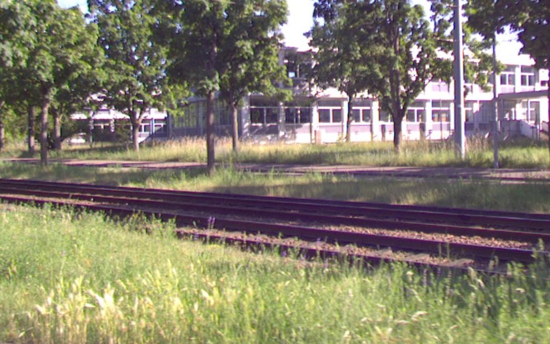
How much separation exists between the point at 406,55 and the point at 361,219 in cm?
2458

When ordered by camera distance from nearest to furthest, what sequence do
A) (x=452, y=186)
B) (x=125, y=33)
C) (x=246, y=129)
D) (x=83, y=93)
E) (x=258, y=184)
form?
(x=452, y=186)
(x=258, y=184)
(x=125, y=33)
(x=83, y=93)
(x=246, y=129)

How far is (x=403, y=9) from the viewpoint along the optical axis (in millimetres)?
29637

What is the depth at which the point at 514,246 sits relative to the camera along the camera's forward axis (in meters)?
9.56

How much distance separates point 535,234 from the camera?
11338 millimetres

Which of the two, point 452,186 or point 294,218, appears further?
point 452,186

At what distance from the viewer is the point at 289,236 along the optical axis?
11.7m

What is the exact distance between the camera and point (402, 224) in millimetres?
13248

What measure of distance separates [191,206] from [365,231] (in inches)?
309

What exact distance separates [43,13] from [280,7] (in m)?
10.5

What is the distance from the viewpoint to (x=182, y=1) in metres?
23.2

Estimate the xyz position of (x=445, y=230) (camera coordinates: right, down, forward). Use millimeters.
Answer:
(2924, 974, 11259)

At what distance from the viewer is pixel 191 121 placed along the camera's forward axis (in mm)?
68349

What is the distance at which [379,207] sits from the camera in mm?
15043

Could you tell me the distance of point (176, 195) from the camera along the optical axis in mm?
20418

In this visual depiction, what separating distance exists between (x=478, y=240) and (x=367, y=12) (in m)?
21.7

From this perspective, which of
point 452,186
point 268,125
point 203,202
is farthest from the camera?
point 268,125

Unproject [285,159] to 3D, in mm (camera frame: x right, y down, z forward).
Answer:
(639, -662, 36917)

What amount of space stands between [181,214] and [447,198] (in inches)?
235

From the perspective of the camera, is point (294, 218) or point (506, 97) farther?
point (506, 97)

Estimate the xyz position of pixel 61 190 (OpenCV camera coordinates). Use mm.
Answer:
(-7379, 593, 23939)

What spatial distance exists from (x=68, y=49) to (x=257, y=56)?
38.6 feet

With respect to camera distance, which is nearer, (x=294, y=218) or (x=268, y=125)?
(x=294, y=218)
